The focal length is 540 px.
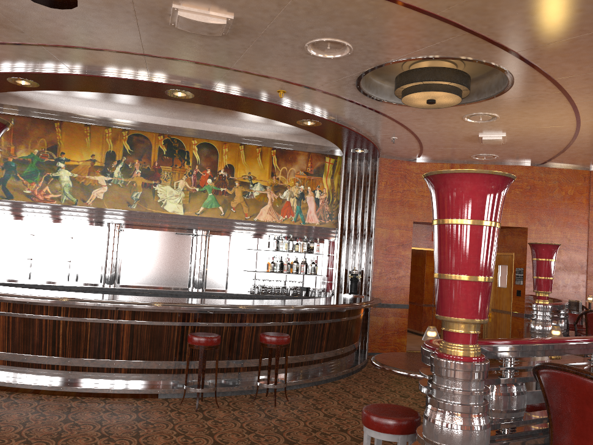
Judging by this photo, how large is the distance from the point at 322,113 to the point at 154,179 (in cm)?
323

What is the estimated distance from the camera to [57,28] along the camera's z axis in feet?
16.5

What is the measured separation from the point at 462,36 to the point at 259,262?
19.3 feet

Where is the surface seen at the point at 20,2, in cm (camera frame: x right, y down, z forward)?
(-231, -184, 453)

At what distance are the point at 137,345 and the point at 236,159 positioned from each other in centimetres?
424

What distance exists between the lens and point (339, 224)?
384 inches

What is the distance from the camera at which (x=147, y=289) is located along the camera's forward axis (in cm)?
860

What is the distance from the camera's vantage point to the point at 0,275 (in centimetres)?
841

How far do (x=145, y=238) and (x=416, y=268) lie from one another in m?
6.92

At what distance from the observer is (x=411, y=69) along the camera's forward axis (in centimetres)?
565

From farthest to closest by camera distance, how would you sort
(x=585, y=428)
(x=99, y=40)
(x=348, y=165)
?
1. (x=348, y=165)
2. (x=99, y=40)
3. (x=585, y=428)

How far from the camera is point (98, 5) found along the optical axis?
4.49 metres

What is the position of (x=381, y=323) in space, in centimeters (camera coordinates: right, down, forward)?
(153, 181, 971)

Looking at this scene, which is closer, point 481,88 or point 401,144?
point 481,88

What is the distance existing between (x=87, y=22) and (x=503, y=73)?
4217 mm

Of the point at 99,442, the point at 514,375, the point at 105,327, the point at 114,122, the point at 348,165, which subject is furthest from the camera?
the point at 348,165

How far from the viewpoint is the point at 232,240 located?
9.49m

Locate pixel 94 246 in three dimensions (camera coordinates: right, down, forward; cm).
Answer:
(-330, 39, 882)

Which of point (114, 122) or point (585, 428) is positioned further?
point (114, 122)

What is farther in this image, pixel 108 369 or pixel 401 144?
pixel 401 144

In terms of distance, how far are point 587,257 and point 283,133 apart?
5.85m

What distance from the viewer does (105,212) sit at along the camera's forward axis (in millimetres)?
8675

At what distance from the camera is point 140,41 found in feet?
17.1
